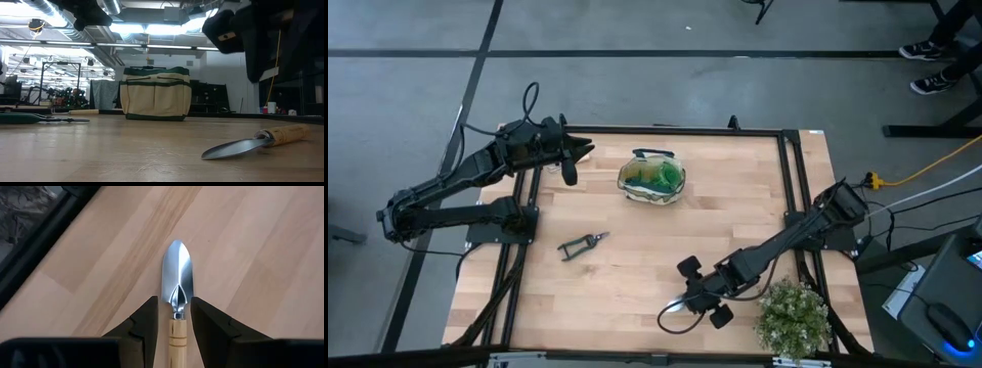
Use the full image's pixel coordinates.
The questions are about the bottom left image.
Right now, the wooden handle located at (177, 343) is 60 mm from the gripper tips.
